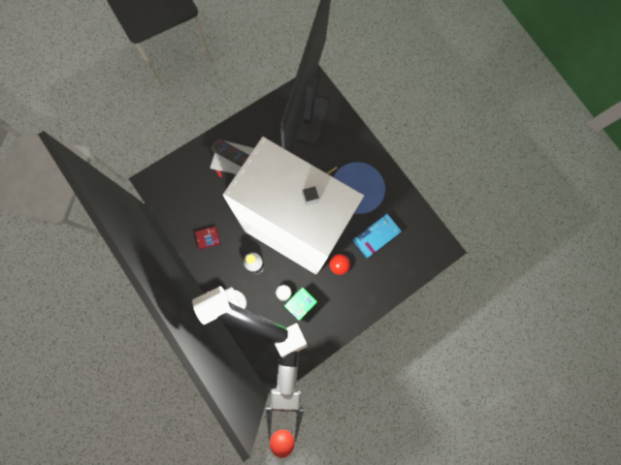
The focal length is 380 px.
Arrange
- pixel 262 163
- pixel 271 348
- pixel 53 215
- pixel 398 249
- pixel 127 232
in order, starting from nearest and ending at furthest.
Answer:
pixel 262 163 < pixel 127 232 < pixel 271 348 < pixel 398 249 < pixel 53 215

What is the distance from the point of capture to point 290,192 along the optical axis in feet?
3.50

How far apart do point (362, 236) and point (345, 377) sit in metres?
1.16

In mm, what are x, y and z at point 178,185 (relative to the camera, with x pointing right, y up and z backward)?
(-549, 195, -1575)

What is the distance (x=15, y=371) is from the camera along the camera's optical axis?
7.309ft

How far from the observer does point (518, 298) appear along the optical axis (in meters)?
2.45

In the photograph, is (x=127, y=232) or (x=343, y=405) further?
(x=343, y=405)

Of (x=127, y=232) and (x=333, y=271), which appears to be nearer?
(x=127, y=232)

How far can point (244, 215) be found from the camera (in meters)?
1.30

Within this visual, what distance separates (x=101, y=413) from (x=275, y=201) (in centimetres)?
195.9

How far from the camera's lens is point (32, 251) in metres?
2.37

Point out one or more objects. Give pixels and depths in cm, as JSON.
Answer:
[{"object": "box", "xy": [300, 303], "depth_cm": 135.1}, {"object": "plate", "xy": [364, 184], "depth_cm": 160.9}, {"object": "monitor", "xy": [307, 88], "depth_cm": 139.4}]

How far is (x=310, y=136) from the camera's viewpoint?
1637 mm

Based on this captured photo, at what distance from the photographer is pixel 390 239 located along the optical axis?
1531mm

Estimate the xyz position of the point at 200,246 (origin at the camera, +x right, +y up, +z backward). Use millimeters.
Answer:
(-434, -55, -1500)

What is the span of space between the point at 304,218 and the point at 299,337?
35.8 centimetres

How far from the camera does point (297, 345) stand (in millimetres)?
1125

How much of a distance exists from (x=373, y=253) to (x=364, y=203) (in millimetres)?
217
